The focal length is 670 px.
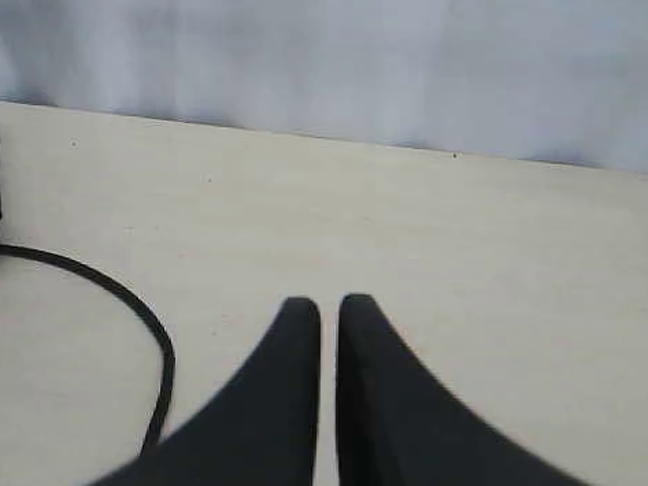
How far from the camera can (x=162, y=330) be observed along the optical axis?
0.435 meters

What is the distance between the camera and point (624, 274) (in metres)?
0.565

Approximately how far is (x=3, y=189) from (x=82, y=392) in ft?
0.834

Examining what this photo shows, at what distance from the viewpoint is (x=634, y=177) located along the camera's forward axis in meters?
0.745

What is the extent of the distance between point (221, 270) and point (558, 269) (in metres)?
0.272

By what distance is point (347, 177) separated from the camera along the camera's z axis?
0.659 m

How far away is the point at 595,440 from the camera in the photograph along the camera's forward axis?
0.403 metres

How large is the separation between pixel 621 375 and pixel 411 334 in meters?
0.136

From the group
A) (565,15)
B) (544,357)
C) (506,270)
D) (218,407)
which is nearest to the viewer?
(218,407)

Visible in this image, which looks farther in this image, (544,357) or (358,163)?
(358,163)

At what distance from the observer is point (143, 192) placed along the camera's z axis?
583 millimetres

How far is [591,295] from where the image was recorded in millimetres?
533

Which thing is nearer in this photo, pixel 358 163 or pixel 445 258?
pixel 445 258

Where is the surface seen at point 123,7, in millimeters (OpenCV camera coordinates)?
(-204, -240, 671)

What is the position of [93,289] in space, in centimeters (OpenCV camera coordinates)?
(-15.6, 3.1, 46.1)

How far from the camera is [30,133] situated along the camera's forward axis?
660 mm

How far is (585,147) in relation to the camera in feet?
2.439

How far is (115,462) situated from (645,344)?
14.14 inches

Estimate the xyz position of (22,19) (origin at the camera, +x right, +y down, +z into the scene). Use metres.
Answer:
(-0.312, -0.231, 0.681)

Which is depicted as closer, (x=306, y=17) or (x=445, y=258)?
(x=445, y=258)

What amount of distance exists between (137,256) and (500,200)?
0.349 metres

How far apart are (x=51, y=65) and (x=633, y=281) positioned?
604 mm

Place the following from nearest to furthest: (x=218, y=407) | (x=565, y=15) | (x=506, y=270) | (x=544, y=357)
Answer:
1. (x=218, y=407)
2. (x=544, y=357)
3. (x=506, y=270)
4. (x=565, y=15)
